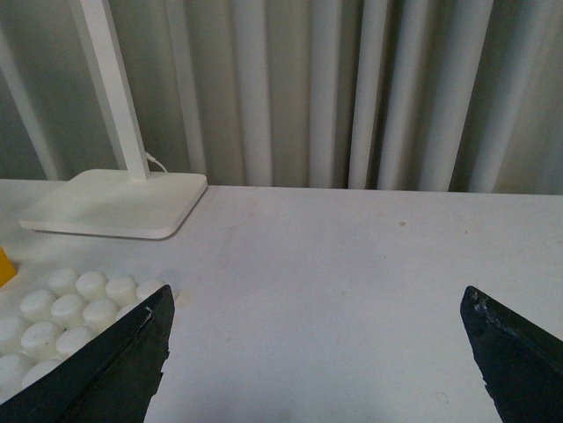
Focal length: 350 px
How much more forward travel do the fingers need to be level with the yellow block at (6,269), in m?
About 0.207 meters
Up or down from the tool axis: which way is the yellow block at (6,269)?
Down
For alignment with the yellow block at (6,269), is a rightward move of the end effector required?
No
